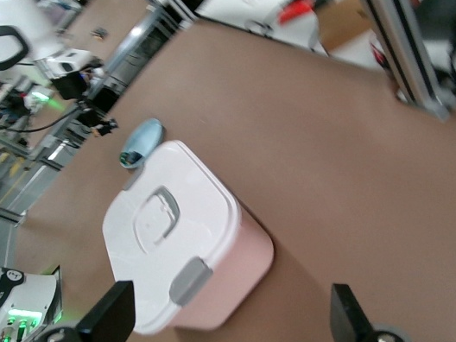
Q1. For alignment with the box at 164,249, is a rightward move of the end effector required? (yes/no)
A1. No.

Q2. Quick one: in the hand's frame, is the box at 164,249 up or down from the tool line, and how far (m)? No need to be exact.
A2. Down by 0.10 meters.

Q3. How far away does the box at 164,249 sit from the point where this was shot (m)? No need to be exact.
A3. Approximately 0.50 meters.

